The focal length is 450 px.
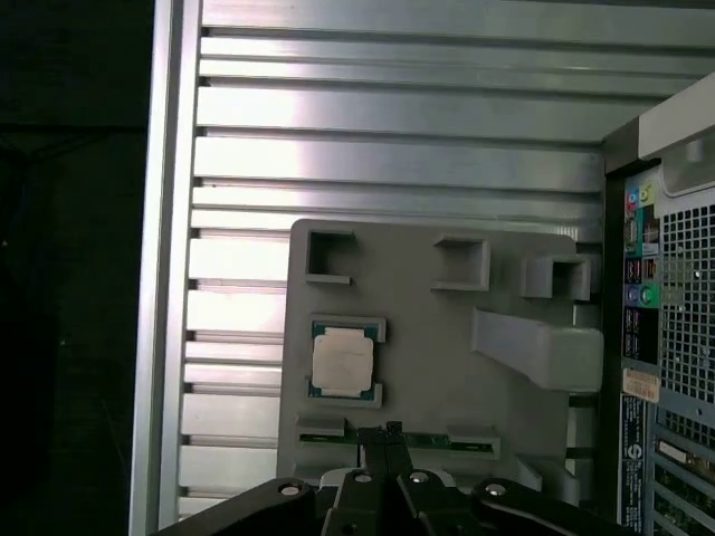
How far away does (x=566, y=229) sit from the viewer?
1.132 ft

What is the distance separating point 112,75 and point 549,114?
1.219m

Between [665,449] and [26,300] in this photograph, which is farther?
[26,300]

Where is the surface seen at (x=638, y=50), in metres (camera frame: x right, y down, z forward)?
(0.225, -0.177, 0.349)

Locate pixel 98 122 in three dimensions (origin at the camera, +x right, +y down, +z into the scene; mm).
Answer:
(-683, -401, 1170)

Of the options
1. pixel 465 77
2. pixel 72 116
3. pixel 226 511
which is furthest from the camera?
pixel 72 116

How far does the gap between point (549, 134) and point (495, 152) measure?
0.148ft

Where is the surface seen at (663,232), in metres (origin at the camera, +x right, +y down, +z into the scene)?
(0.200, -0.026, 0.285)

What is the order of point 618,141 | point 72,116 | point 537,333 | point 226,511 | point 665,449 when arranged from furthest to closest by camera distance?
point 72,116
point 618,141
point 665,449
point 537,333
point 226,511

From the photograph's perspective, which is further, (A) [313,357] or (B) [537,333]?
(A) [313,357]

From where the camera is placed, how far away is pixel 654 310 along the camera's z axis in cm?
29.2

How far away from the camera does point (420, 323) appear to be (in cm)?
33.5

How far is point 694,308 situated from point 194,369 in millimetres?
338

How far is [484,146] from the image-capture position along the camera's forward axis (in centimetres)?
34.8

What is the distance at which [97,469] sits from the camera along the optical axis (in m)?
1.171

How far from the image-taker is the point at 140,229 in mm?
1176

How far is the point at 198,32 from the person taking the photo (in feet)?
1.139

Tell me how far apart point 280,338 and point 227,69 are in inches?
8.49

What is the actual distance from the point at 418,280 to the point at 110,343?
3.646 ft

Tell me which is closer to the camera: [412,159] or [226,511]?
[226,511]

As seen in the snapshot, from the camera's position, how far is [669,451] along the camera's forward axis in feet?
0.919

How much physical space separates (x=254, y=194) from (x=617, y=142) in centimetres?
27.0

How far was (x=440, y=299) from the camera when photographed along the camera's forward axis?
33.6cm
